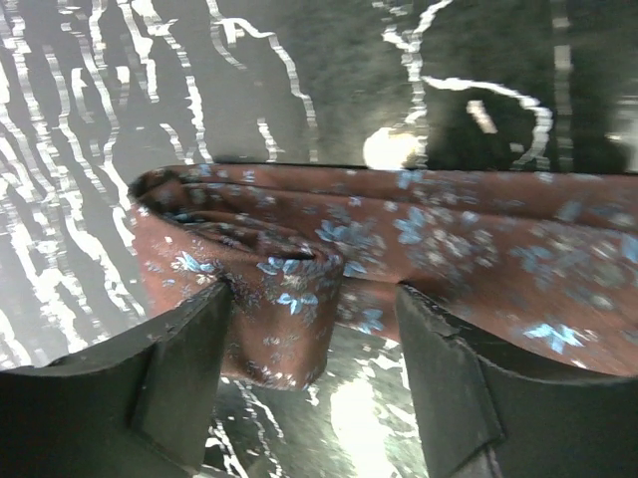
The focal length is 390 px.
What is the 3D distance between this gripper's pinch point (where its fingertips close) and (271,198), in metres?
0.040

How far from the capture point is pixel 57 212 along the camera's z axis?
263 millimetres

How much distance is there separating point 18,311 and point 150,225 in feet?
1.000

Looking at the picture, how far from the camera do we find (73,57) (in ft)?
0.664

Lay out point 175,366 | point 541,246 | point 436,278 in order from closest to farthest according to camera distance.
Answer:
point 175,366 → point 541,246 → point 436,278

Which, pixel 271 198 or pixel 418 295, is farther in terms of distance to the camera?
pixel 271 198

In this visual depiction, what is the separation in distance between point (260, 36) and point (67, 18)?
12.1 cm

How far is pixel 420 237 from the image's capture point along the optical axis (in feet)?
0.423

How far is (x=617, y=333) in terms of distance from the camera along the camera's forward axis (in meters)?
0.112

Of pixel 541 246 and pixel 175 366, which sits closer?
pixel 175 366

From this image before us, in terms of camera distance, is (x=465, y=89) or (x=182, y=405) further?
(x=465, y=89)

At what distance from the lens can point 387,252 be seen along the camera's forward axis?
0.137m

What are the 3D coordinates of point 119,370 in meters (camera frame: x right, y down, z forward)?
(-0.035, 0.022, 0.067)

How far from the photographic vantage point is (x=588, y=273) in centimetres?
10.9

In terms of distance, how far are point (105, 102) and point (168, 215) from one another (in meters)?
0.090

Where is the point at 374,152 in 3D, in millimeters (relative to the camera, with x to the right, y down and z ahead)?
(20, -33, 141)

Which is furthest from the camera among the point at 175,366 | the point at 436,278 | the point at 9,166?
the point at 9,166

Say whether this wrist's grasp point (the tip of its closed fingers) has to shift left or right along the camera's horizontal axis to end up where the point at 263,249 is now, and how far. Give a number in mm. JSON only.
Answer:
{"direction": "left", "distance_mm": 18}

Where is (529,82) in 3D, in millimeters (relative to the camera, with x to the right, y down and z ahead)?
(60, -46, 111)

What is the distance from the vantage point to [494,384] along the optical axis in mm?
70

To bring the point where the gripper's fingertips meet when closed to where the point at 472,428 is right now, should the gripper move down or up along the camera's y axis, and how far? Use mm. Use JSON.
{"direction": "down", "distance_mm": 19}

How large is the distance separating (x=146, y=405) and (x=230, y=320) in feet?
0.231

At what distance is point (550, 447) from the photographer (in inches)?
2.23

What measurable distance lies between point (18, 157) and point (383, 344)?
273 mm

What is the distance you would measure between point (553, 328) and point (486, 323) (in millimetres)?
20

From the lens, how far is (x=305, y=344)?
142mm

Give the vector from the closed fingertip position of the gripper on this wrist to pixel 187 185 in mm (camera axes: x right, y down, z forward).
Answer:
(-55, -44, 17)
